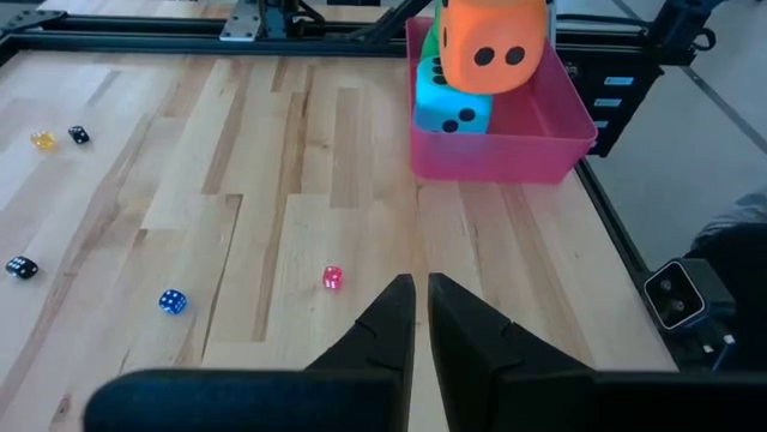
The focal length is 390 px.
Sorting the orange die at (494,29) and the teal die at (451,112) by pixel row counted from the top, largest first, which ends up first in the list: the teal die at (451,112) or the orange die at (494,29)?
Options: the teal die | the orange die
Answer: the teal die
Would a sideways shift to the camera's left take the gripper away from or toward the orange die at (494,29)?
Options: toward | away from
Answer: away from
A scanner reads this picture one horizontal line at a time, beginning with the bottom line. Which of the orange die at (494,29) or the teal die at (451,112) does it reach first?
Options: the orange die | the teal die
Answer: the teal die
